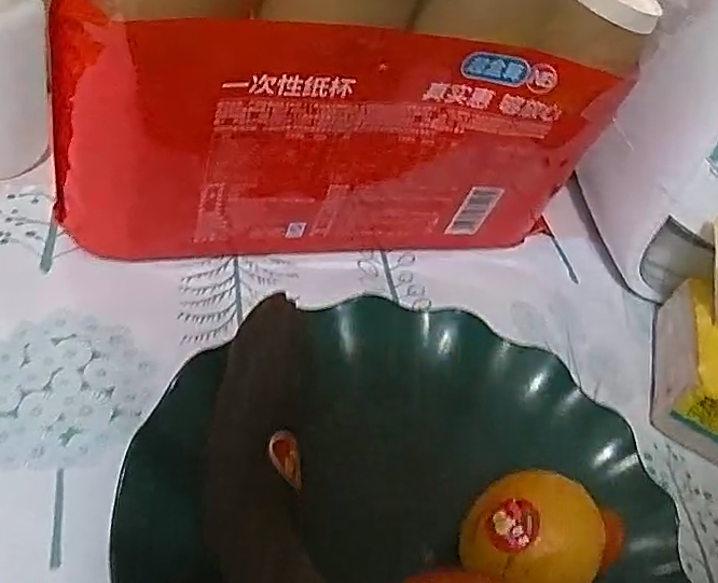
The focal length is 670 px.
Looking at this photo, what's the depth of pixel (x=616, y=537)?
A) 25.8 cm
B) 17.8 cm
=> A) 25.8 cm
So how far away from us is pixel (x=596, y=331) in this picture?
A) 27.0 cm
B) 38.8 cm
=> B) 38.8 cm
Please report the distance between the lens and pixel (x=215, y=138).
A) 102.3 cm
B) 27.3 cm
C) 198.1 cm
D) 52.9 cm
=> B) 27.3 cm
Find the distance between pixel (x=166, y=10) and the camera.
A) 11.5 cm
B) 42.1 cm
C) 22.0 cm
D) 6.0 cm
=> C) 22.0 cm
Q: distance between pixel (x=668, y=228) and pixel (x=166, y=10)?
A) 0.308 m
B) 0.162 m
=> A) 0.308 m
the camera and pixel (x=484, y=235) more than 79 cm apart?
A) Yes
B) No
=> B) No
